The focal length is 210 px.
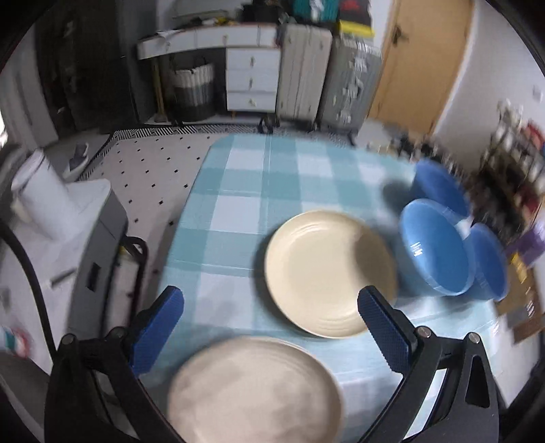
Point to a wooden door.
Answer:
[419, 61]

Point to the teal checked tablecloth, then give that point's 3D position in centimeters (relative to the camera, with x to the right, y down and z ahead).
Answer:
(238,191), at (-5.7, -6.3, 37.2)

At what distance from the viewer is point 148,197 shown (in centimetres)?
91.6

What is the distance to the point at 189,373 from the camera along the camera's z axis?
176mm

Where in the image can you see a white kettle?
(44, 204)

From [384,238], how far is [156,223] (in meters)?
0.866

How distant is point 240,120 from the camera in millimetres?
1398

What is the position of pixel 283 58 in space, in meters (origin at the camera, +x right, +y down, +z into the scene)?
(0.082, -1.043, 0.992)

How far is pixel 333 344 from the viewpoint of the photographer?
233mm

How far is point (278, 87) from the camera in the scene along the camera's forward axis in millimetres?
1178

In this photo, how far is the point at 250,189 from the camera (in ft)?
1.236

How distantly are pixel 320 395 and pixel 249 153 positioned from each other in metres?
0.455

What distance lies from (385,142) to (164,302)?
6.075ft

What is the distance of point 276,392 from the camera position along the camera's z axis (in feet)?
0.613

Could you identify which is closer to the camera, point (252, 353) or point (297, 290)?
point (252, 353)

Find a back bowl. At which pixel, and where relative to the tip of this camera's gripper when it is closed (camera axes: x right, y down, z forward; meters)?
(439, 191), offset (0.413, -0.120, 0.252)

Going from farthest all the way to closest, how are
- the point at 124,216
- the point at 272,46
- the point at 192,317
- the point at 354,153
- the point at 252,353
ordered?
the point at 272,46 > the point at 124,216 > the point at 354,153 > the point at 192,317 > the point at 252,353

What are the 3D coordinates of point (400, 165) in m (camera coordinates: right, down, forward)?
(0.365, -0.172, 0.490)

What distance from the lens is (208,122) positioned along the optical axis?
1.369m

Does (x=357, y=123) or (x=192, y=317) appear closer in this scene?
(x=192, y=317)

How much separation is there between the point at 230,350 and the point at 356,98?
1.529m
